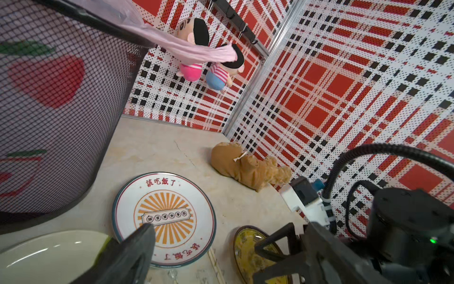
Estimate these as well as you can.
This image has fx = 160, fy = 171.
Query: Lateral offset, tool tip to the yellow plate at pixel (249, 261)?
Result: right by 43mm
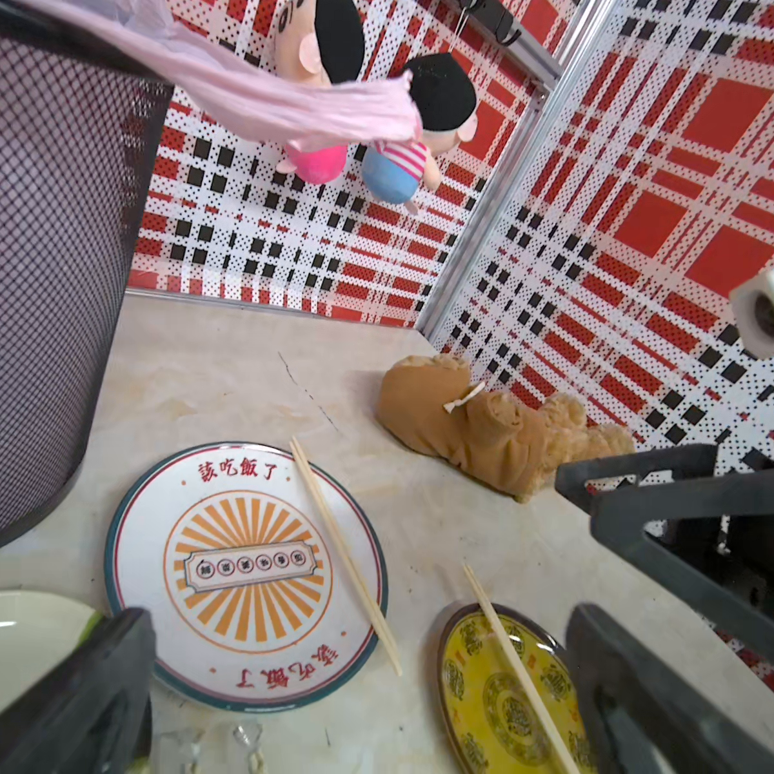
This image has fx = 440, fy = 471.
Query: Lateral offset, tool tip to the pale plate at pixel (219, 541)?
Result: left by 103mm
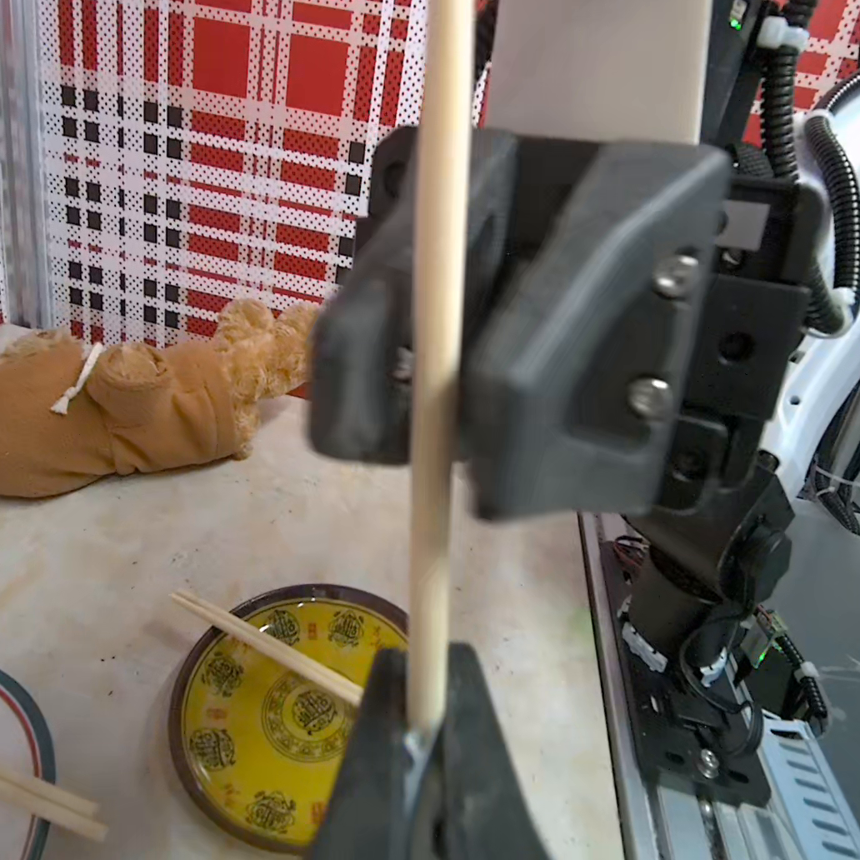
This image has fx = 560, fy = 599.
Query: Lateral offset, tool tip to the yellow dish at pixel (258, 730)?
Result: left by 85mm
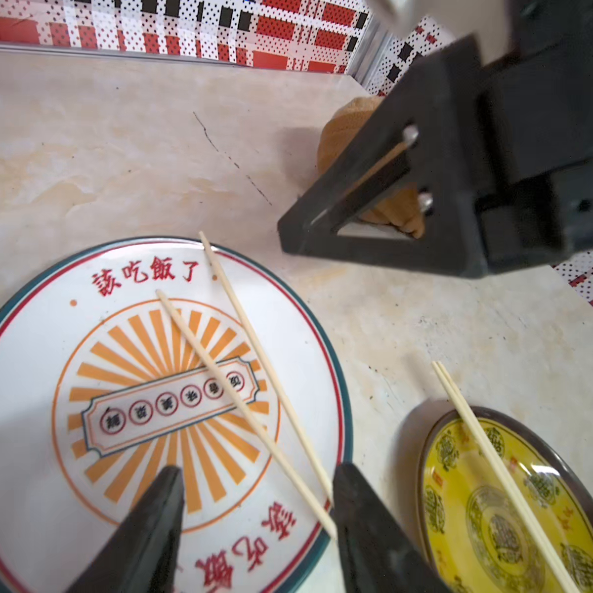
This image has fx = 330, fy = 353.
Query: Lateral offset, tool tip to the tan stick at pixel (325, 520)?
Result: right by 34mm
